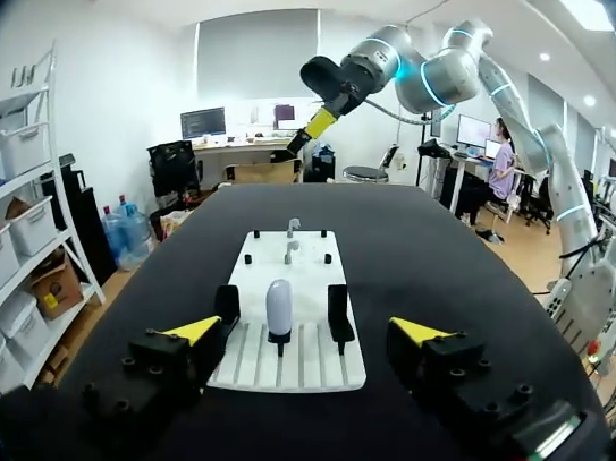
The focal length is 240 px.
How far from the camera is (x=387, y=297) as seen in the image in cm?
29.1

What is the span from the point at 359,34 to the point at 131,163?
9.803ft

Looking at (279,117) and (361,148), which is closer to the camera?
(279,117)

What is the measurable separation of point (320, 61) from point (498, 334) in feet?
1.522

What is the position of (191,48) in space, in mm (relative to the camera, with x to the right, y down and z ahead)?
(-1515, -2401, 2159)

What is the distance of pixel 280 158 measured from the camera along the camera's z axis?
2399 millimetres

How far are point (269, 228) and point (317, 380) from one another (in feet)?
1.093

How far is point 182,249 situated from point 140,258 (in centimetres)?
159.1

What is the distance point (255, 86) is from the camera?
96.65 inches

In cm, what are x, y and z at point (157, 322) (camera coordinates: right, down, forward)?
(-18.9, 11.5, 24.0)

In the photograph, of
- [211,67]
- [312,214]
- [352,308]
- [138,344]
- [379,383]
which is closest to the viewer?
[138,344]

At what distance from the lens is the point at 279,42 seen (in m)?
2.205

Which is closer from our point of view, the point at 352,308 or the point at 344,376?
the point at 344,376

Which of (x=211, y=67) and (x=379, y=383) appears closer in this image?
(x=379, y=383)

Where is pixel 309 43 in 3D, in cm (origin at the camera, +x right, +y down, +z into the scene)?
(2.2, -224.2, 221.7)

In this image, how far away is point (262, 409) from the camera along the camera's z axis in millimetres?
160

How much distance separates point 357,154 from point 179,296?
2830mm

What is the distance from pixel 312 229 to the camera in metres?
0.470

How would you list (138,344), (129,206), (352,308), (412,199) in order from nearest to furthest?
(138,344), (352,308), (412,199), (129,206)

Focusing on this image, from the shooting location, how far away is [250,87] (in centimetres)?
245.9

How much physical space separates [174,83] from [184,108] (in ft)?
1.317

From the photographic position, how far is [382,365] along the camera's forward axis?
20.0cm

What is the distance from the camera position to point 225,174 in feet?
4.550
